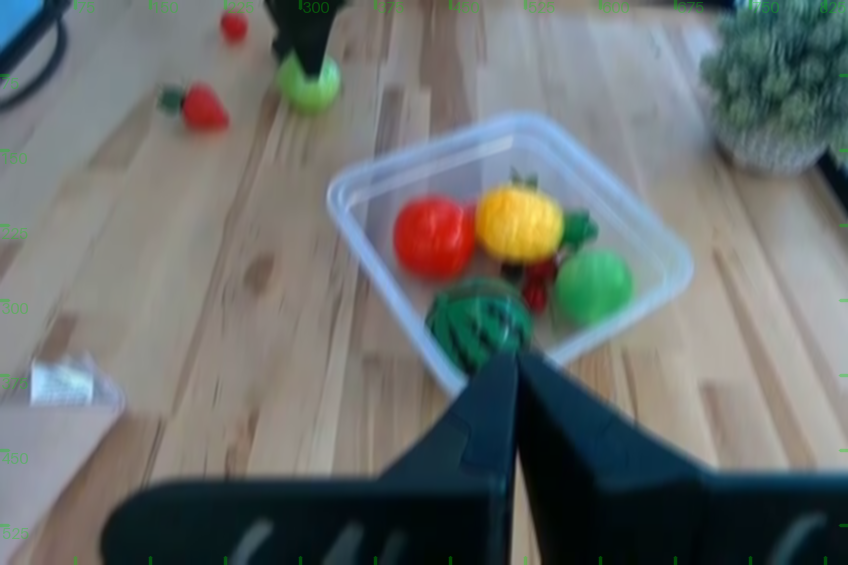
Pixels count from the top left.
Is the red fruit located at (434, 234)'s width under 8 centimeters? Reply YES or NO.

YES.

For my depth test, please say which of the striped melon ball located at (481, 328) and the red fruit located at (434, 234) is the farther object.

The red fruit.

